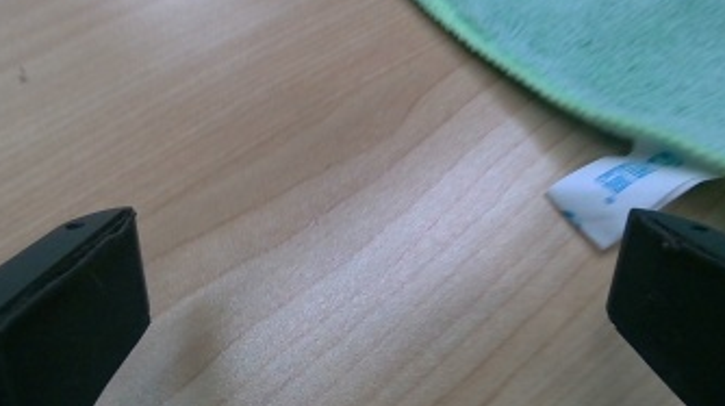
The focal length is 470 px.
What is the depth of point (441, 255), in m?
0.12
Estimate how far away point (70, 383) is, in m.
0.07
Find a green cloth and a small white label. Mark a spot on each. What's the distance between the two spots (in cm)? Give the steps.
Green cloth: at (658, 51), depth ≈ 14.6 cm
Small white label: at (639, 181), depth ≈ 11.6 cm
Offset across the image ≈ 5.0 cm
Depth offset = 14.6 − 11.6 = 3.0 cm
Total distance = √(offset across the image² + depth offset²) = √(5.0² + 3.0²) = 5.8 cm
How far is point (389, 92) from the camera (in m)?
0.14
